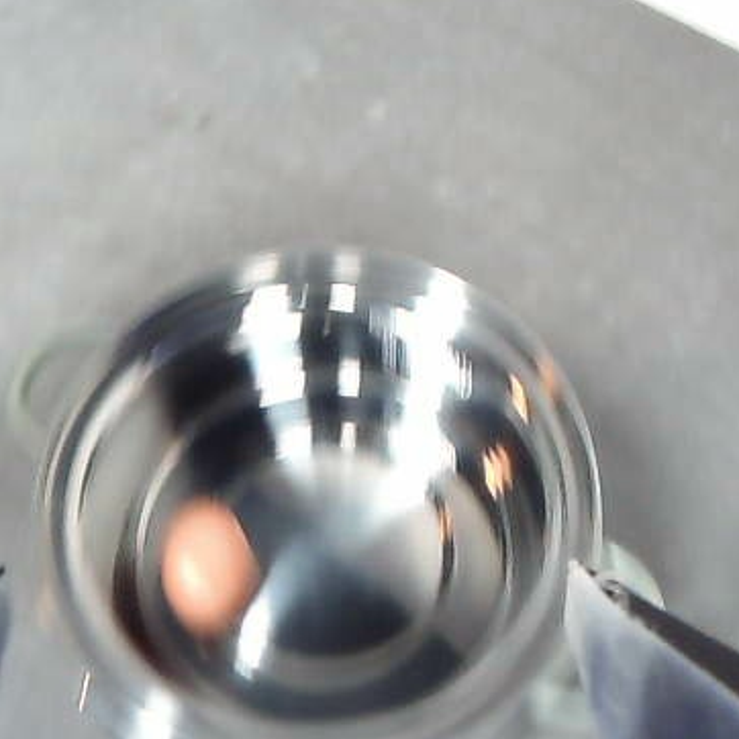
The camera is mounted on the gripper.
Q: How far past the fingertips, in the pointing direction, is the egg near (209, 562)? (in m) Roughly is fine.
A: 0.27 m
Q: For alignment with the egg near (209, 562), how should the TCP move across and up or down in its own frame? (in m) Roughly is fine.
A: 0.05 m to the left, 0.15 m down
